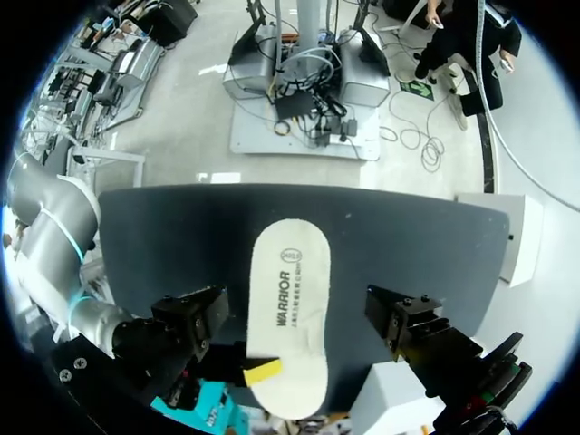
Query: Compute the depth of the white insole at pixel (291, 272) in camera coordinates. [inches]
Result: Approx. 6.0 in
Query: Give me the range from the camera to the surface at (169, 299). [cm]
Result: Approx. 6.9 cm
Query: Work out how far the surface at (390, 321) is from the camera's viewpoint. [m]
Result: Approx. 0.075 m
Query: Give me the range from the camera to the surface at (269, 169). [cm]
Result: Approx. 103.7 cm
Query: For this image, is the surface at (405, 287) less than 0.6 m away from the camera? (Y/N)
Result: Y
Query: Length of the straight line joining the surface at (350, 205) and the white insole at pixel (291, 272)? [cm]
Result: Approx. 18.2 cm
